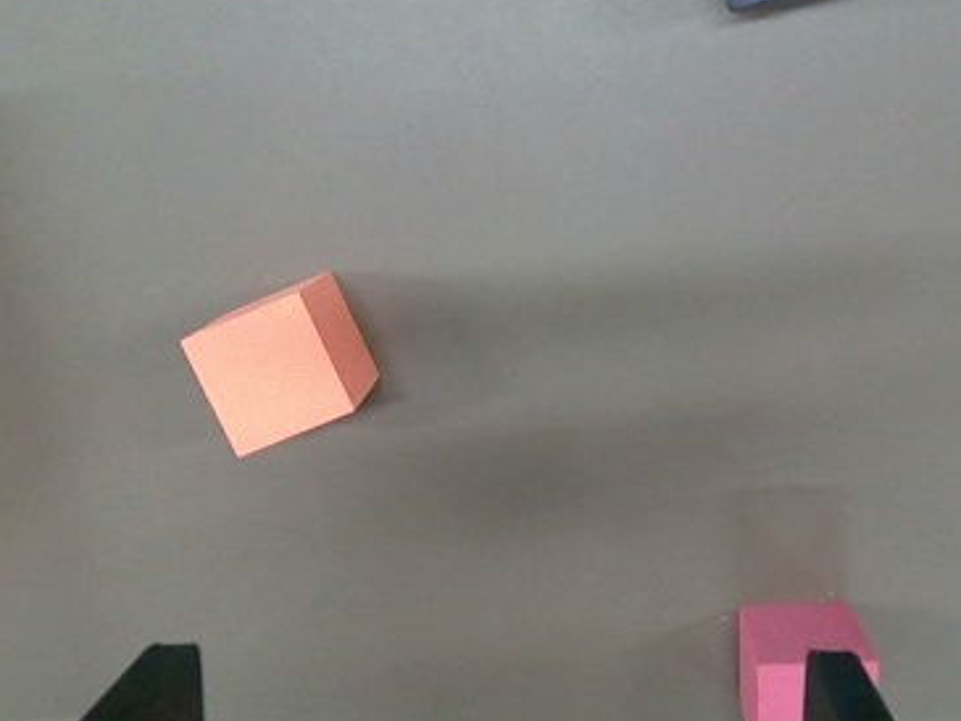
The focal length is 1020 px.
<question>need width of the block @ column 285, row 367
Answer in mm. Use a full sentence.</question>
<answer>The breadth of the block @ column 285, row 367 is about 77 millimeters.</answer>
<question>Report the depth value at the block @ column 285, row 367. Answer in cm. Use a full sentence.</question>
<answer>Along the camera's viewing axis, the block @ column 285, row 367 is 45.4 centimeters out.</answer>
